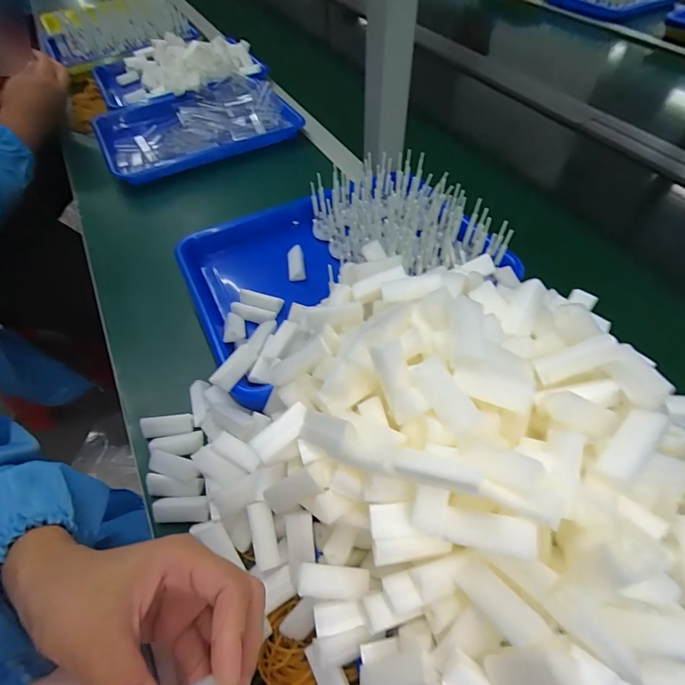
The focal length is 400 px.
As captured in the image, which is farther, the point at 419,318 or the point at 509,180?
the point at 509,180

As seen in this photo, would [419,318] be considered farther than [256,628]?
Yes

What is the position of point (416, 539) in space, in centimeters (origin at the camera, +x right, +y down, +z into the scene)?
(4.2, 11.1, 22.3)

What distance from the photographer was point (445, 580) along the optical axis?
8.56 inches

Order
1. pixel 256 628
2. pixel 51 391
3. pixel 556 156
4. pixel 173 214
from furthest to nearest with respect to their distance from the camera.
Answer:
1. pixel 556 156
2. pixel 51 391
3. pixel 173 214
4. pixel 256 628

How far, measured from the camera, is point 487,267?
375 mm

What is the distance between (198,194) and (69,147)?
1.064 ft

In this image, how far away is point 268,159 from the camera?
68.8 cm

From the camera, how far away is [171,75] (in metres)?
0.800

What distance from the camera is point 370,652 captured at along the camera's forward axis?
0.237 m

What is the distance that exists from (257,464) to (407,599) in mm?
143

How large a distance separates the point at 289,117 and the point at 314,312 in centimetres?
55.3

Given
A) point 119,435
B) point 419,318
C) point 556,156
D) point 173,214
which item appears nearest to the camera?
point 419,318

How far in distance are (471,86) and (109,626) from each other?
1434 mm

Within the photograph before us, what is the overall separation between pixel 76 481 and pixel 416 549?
260 millimetres

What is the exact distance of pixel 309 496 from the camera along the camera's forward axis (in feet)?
0.834

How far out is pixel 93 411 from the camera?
104.8cm

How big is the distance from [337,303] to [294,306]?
8.5cm

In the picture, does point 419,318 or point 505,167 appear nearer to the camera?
point 419,318

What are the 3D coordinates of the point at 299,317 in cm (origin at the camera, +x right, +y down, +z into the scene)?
(-4.0, -2.4, 37.7)

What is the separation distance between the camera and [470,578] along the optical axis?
0.212 m

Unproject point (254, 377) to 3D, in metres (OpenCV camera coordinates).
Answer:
(-0.077, 0.031, 0.350)

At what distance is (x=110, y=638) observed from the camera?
7.27 inches
